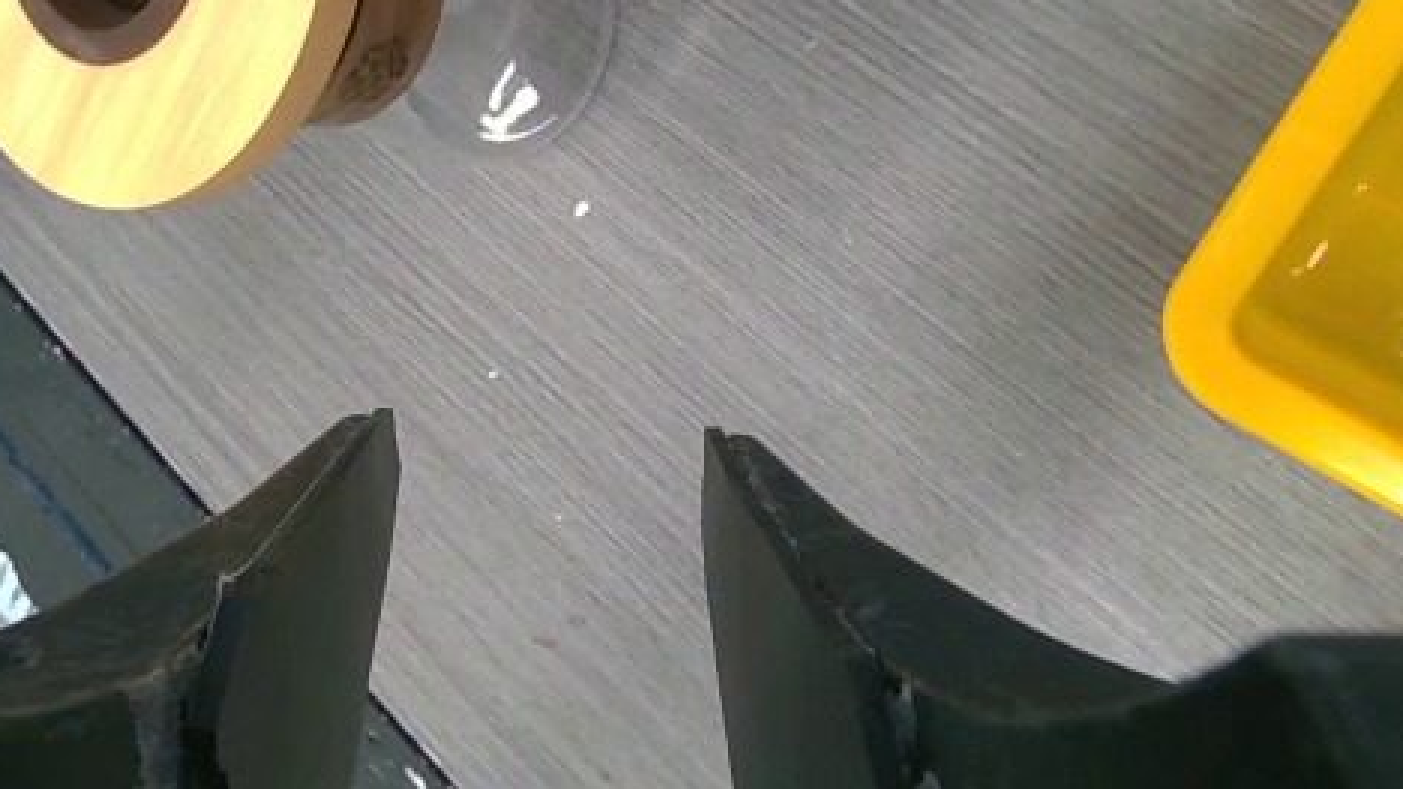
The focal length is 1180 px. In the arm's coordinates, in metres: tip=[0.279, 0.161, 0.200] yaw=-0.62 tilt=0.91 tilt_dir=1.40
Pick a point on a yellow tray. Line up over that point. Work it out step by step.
Yellow tray: at (1344, 310)
Where the gripper would land: (899, 328)
Error right in the picture ≈ 0.100 m
Error up in the picture ≈ 0.010 m
Picture right, in the arm's axes = (cos(yaw), sin(yaw)) = (cos(-0.62), sin(-0.62)) = (0.814, -0.581)
Picture up, in the arm's axes = (-sin(yaw), cos(yaw)) = (0.581, 0.814)
Move = error right * picture right + error up * picture up = 0.100 * (0.814, -0.581) + 0.010 * (0.581, 0.814) = (0.087, -0.050) m
New position = tip + move = (0.279, 0.161) + (0.087, -0.050) = (0.366, 0.111) m
Distance to move = sqrt(0.087^2 + (-0.050)^2) = 0.100 m
Lined up already (within 0.02 m)? 0.100 >= 0.02, so no
